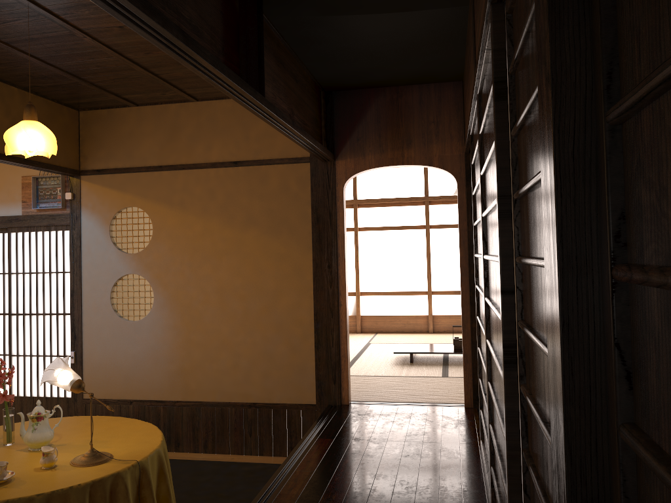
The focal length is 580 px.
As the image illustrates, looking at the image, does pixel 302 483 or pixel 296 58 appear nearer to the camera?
pixel 302 483

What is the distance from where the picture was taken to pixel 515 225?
5.80ft

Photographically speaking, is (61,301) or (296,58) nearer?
(296,58)

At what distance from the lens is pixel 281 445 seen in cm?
483

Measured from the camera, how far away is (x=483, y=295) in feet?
8.87

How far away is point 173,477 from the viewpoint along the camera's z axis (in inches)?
174

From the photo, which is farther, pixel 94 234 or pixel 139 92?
pixel 94 234

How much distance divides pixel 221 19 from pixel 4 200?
12.4 feet

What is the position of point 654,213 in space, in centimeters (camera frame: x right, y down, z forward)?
(33, -2, 61)

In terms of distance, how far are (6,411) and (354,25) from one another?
2901mm

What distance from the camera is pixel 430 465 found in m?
3.34

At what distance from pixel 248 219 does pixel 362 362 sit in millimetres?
2479

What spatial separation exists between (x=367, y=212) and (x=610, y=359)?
12.5 meters

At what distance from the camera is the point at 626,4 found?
0.68 m

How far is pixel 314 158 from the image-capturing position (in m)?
4.84

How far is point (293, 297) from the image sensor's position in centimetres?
485

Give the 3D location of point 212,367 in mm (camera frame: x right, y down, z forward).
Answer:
(-1052, 1134, 4972)

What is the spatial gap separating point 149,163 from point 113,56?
1351mm

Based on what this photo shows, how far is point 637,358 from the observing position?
2.24ft

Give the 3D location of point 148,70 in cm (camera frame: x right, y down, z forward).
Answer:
(-136, -120, 423)

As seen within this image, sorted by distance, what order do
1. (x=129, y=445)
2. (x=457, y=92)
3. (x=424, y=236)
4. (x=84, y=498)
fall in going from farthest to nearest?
(x=424, y=236)
(x=457, y=92)
(x=129, y=445)
(x=84, y=498)

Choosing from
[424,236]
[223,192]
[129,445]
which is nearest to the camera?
[129,445]

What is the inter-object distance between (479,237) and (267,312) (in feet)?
7.17
